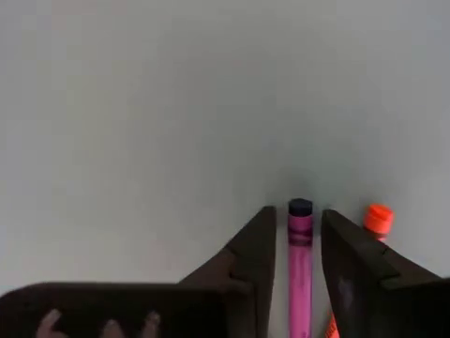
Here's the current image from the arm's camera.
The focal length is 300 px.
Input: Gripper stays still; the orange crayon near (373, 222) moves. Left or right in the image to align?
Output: left
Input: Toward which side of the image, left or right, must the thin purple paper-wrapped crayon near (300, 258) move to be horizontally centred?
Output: left
